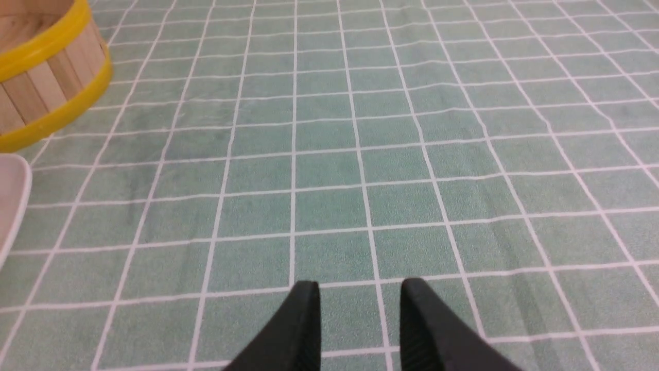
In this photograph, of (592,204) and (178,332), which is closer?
(178,332)

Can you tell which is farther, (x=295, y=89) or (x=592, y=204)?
(x=295, y=89)

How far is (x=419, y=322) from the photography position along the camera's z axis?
93mm

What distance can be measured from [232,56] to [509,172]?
11.12 inches

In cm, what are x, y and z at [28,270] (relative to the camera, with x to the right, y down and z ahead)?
(-18.3, 4.5, 27.6)

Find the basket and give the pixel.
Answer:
(46, 87)

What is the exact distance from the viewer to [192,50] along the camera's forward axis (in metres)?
0.47

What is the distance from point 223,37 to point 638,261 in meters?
0.41

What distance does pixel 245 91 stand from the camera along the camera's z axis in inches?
16.03

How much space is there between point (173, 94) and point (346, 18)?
20.6 cm

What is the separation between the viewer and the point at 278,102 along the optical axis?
393 mm

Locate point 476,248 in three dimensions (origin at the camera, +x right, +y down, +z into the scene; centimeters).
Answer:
(8.0, 3.2, 27.3)

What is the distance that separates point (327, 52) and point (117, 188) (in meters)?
0.23

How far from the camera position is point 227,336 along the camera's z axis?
0.788ft

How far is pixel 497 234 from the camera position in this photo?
0.28m

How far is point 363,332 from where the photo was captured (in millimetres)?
238

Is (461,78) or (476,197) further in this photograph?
(461,78)

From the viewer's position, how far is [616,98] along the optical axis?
14.70 inches
